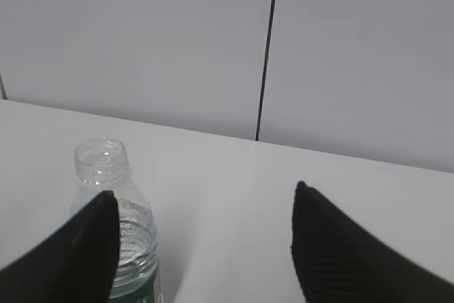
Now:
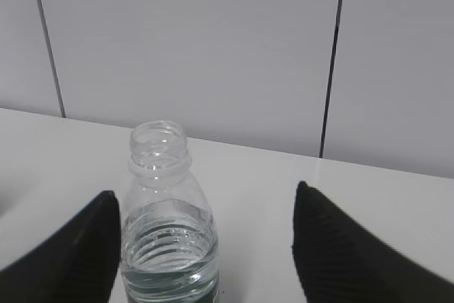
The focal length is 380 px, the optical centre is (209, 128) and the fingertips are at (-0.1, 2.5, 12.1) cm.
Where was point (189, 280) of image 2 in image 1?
[134, 270]
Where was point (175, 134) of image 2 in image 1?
[116, 148]
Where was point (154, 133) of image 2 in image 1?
[96, 147]
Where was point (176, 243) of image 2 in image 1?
[121, 237]
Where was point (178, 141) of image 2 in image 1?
[119, 157]
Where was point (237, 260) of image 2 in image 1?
[178, 240]
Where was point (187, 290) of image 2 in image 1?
[133, 279]
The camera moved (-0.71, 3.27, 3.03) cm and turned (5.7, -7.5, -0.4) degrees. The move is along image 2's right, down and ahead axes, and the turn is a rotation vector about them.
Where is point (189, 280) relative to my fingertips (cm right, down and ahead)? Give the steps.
Same point in image 1: (134, 270)
Lens distortion: small
With the camera's turn undone = (134, 270) rotated by (-5.7, 7.5, 0.4) degrees = (181, 312)
Shift in y = 312 - 280 = 32 px
Pixels from centre = 312 - 128 = 184 px
Depth = (focal length · move down - pixels from centre · move ahead) / shift = (380 · 3.27 - 184 · 3.03) / 32 = (1242.6 - 557.52) / 32 = 685.08 / 32 = 21.4 cm
Right of the camera = (x - centre x) · depth / focal length = (189 - 209) · 21.4 / 380 = -1.1 cm
Down from the camera = (y - centre y) · depth / focal length = (280 - 128) · 21.4 / 380 = 8.6 cm
Offset = (right, down, depth) - fingertips = (-1.1, 8.6, 21.4) - (-0.1, 2.5, 12.1) = (-1.0, 6.1, 9.3) cm
Between the fingers? no
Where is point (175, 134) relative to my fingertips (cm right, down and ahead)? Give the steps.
Same point in image 1: (116, 148)
Lens distortion: small
With the camera's turn undone = (116, 148) rotated by (-5.7, 7.5, 0.4) degrees = (166, 185)
Shift in y = 185 - 134 = 51 px
Pixels from centre = 185 - 128 = 57 px
Depth = (focal length · move down - pixels from centre · move ahead) / shift = (380 · 3.27 - 57 · 3.03) / 51 = (1242.6 - 172.71) / 51 = 1069.89 / 51 = 21.0 cm
Right of the camera = (x - centre x) · depth / focal length = (175 - 209) · 21.0 / 380 = -1.9 cm
Down from the camera = (y - centre y) · depth / focal length = (134 - 128) · 21.0 / 380 = 0.3 cm
Offset = (right, down, depth) - fingertips = (-1.9, 0.3, 21.0) - (-0.1, 2.5, 12.1) = (-1.8, -2.2, 8.9) cm
Between the fingers? no
